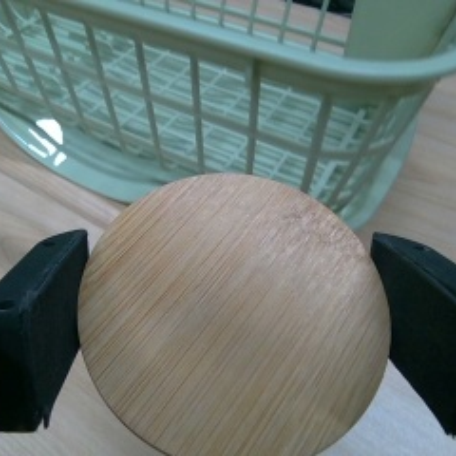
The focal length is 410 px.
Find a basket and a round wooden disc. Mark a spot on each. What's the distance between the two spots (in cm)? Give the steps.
Basket: at (303, 118), depth ~ 34.5 cm
Round wooden disc: at (234, 322), depth ~ 7.9 cm
Offset across the image ~ 13.8 cm
Depth offset = 34.5 - 7.9 = 26.6 cm
Total distance = sqrt(offset across the image**2 + depth offset**2) = sqrt(13.8**2 + 26.6**2) = 30.0 cm
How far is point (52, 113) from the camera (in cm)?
34.0
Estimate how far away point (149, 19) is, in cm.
16.8
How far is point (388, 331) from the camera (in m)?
0.08
